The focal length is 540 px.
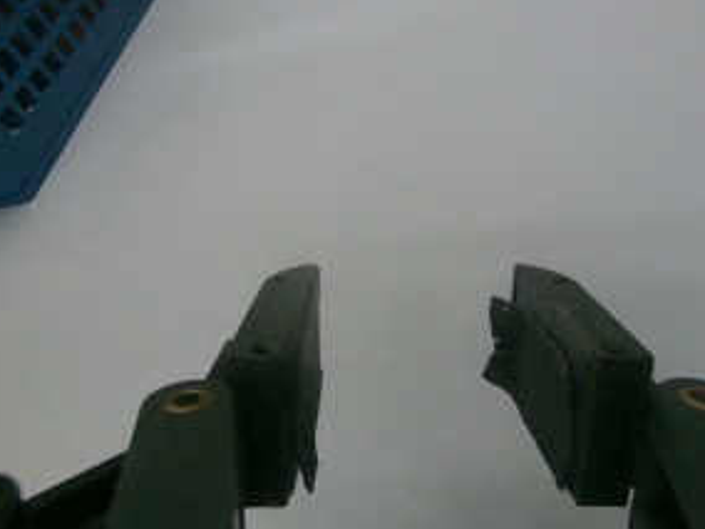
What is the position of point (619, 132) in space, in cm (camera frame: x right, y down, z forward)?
(9.4, -4.7, 18.8)

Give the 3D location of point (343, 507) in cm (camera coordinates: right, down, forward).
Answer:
(-0.2, 6.5, 14.4)

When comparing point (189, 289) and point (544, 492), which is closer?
point (544, 492)

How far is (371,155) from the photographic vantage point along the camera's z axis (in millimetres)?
225

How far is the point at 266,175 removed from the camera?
24.0 centimetres

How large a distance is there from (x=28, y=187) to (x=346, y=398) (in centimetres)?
23.1

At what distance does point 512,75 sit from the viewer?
22.5 centimetres

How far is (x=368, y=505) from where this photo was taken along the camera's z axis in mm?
142

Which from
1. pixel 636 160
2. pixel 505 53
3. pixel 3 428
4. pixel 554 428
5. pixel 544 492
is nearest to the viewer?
pixel 554 428

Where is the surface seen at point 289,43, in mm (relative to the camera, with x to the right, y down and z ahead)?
(-35, -124, 304)

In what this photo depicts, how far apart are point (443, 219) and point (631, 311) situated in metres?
0.069

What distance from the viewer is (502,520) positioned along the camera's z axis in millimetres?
129

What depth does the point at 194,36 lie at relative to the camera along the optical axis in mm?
353

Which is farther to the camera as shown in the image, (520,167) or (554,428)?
(520,167)

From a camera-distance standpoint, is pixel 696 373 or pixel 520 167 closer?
pixel 696 373

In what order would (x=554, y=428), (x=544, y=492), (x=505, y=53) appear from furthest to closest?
1. (x=505, y=53)
2. (x=544, y=492)
3. (x=554, y=428)

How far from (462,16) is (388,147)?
93mm

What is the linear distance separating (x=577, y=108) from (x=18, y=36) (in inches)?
11.59

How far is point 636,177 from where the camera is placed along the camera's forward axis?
0.574ft

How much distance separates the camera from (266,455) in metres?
0.074

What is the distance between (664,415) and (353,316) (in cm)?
12.2

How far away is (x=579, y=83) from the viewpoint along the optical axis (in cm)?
20.9

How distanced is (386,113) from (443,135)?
33 millimetres
